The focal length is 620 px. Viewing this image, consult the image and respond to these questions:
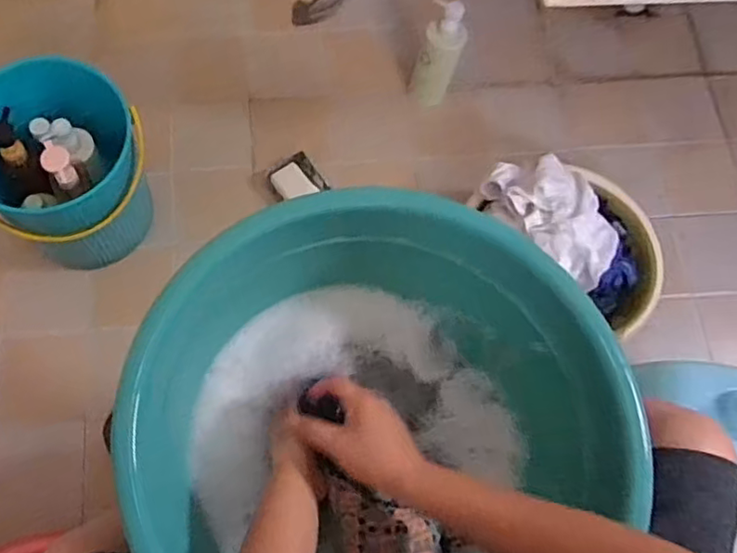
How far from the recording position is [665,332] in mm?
1191

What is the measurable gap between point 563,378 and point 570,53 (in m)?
0.997

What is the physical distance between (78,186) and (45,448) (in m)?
0.448

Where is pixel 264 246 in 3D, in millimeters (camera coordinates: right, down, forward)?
(-99, -28, 572)

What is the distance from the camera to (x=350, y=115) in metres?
1.168

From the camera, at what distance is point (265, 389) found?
617 millimetres

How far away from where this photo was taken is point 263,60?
1217 millimetres

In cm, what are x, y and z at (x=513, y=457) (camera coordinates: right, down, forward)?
(14.6, 18.8, 65.5)

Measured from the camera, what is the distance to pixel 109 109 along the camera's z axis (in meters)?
0.889

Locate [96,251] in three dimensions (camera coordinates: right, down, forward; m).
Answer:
(-0.456, -0.042, 0.981)

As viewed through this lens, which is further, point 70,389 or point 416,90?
point 416,90

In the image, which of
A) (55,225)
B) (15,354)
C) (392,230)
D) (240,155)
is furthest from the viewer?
(240,155)

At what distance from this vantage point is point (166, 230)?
3.561ft

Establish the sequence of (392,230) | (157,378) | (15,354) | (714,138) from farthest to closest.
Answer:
(714,138) > (15,354) > (392,230) > (157,378)

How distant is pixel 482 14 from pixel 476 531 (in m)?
1.170

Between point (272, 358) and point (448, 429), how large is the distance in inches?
7.90

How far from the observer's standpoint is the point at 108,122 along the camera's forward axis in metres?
0.894

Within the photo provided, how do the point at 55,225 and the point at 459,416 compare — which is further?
the point at 55,225

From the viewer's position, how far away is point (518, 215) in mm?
976

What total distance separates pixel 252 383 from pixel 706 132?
1107 mm

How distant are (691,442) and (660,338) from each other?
1.910 ft

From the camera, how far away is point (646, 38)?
1.431 metres
